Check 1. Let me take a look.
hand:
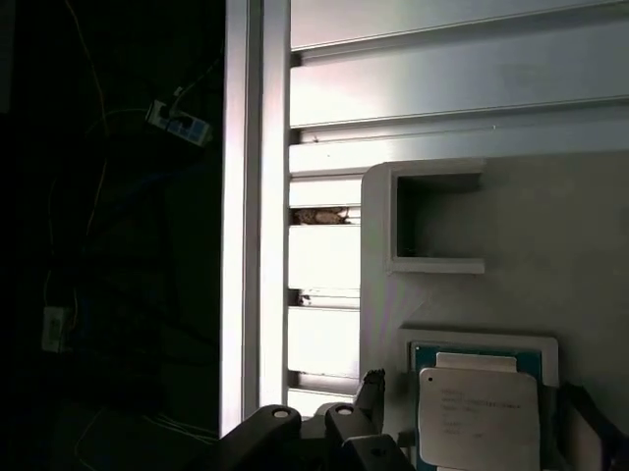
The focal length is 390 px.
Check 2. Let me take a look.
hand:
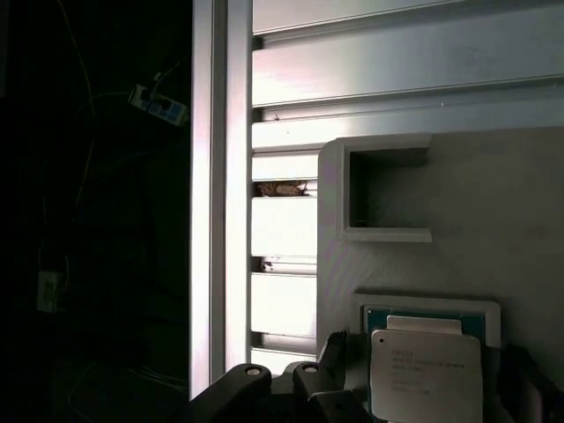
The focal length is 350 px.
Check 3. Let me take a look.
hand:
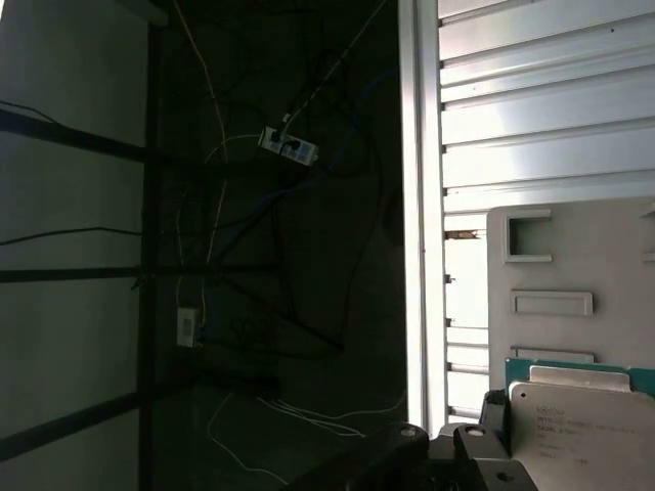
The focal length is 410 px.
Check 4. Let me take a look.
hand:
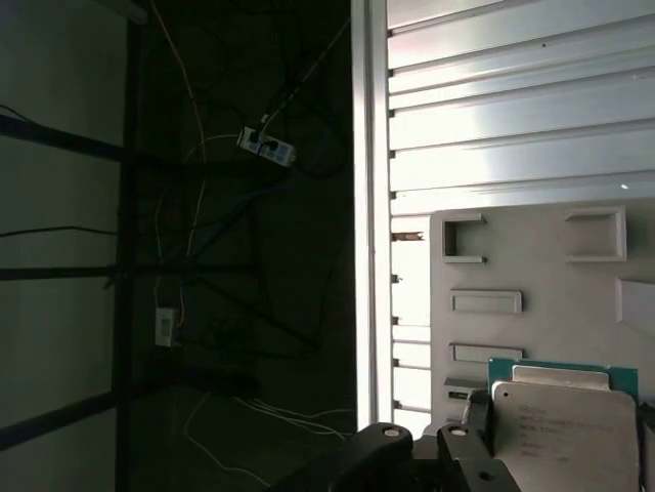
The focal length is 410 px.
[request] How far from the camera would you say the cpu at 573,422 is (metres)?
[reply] 0.115 meters.
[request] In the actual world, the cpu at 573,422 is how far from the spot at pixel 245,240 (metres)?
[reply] 1.243 meters.
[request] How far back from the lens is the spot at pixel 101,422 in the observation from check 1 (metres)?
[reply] 1.194 meters.
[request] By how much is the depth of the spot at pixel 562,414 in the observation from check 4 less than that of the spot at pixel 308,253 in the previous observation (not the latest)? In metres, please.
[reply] 1.136 meters.
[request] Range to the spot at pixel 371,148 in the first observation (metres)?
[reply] 0.163 meters.
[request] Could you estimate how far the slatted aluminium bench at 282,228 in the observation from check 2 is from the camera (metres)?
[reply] 0.167 meters.
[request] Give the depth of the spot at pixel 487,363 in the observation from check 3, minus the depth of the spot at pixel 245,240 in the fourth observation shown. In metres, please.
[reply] -0.989 meters.
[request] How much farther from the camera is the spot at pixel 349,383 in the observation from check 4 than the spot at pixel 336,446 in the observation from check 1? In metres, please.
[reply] 1.079 meters.
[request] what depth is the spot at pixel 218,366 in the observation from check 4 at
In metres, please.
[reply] 1.346 meters.
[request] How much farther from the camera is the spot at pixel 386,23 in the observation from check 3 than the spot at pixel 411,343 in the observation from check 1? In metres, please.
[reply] 1.031 meters.
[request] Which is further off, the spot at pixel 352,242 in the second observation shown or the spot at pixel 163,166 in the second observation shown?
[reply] The spot at pixel 163,166 in the second observation shown.
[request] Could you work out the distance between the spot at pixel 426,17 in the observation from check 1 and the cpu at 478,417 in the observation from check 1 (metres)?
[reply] 0.154 meters.
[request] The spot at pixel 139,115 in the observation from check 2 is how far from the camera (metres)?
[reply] 1.159 meters.
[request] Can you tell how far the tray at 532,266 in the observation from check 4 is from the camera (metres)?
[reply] 0.306 meters.
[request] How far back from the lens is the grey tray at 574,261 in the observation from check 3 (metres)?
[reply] 0.297 meters.
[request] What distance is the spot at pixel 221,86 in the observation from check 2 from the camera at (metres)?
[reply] 0.176 meters.
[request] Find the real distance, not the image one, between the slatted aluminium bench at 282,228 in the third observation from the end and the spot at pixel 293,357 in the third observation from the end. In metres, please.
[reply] 0.060 meters.
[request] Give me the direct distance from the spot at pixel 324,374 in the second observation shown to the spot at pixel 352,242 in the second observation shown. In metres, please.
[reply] 0.056 meters.
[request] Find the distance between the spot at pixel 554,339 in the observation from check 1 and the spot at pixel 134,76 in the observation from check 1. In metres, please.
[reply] 1.368 meters.
